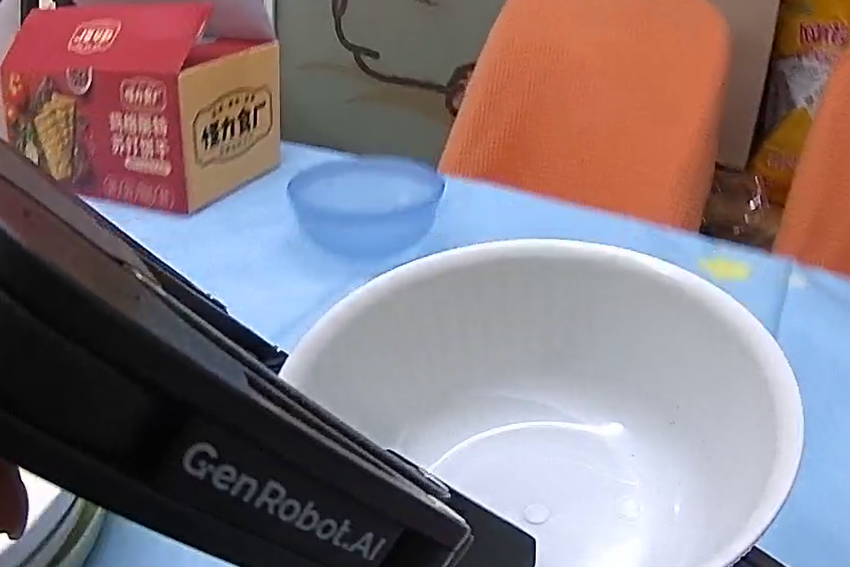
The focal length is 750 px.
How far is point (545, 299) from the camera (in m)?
0.178
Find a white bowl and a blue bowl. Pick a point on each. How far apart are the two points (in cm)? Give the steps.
White bowl: at (585, 390), depth ~ 18.0 cm
Blue bowl: at (349, 189), depth ~ 50.1 cm
Offset across the image ~ 18.9 cm
Depth offset = 50.1 - 18.0 = 32.1 cm
Straight-line distance = sqrt(offset across the image**2 + depth offset**2) = sqrt(18.9**2 + 32.1**2) = 37.3 cm
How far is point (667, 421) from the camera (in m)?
0.168
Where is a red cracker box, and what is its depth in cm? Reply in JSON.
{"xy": [148, 99], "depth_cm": 45.7}
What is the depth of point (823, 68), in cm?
112.7
